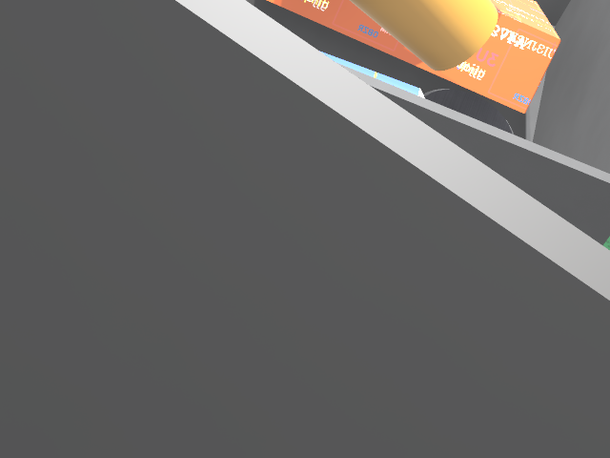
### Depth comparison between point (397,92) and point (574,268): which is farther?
point (397,92)

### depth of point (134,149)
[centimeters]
61.9

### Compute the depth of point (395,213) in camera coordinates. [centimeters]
56.7

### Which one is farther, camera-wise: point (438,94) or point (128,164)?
point (438,94)

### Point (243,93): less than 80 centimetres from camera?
yes

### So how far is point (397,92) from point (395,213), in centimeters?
37.9

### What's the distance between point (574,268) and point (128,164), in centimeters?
18.1

